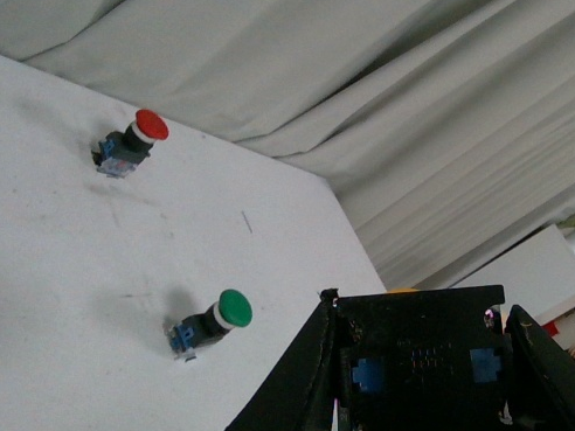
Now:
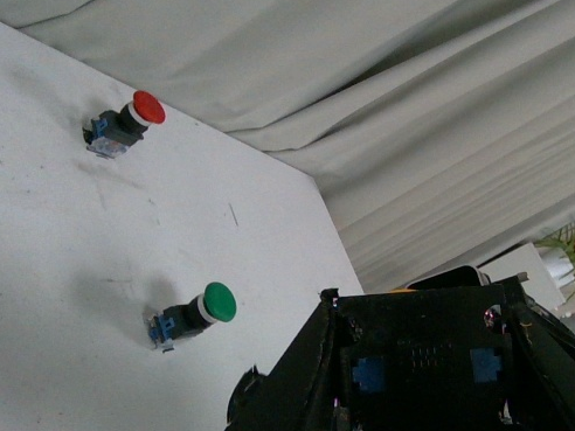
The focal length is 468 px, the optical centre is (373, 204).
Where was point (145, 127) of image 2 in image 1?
[150, 145]
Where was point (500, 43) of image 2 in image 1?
[499, 26]
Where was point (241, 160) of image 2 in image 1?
[251, 168]
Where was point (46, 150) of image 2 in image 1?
[57, 175]
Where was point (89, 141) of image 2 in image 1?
[98, 163]
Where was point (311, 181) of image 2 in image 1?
[324, 182]
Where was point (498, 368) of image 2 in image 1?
on the gripper
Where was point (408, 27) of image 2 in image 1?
[402, 19]
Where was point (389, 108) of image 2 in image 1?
[393, 102]
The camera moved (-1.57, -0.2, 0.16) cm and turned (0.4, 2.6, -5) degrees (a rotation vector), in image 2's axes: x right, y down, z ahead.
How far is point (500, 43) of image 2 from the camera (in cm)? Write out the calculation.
In image 1: (499, 26)
Lens distortion: small
Corrected for the turn = (499, 26) rotated by (-0.4, -2.6, 5) degrees = (491, 42)
Disparity in x = 491 - 500 = -9 px, too small to triangulate
Estimated depth: about 77.6 cm
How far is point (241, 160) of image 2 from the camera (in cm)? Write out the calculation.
In image 1: (251, 168)
Lens distortion: small
Corrected for the turn = (251, 168) rotated by (-0.4, -2.6, 5) degrees = (232, 159)
Disparity in x = 232 - 241 = -9 px, too small to triangulate
Estimated depth: about 78.2 cm
